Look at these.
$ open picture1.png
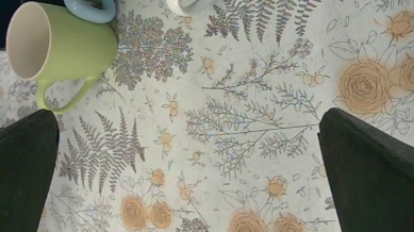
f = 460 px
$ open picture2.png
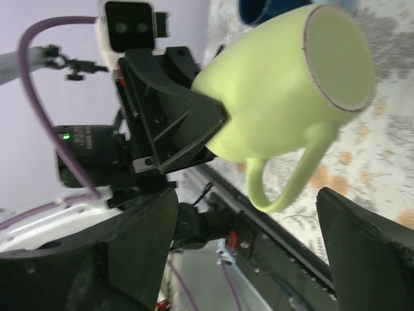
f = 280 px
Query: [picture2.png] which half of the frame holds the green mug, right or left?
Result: Right
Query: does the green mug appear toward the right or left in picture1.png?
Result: Left
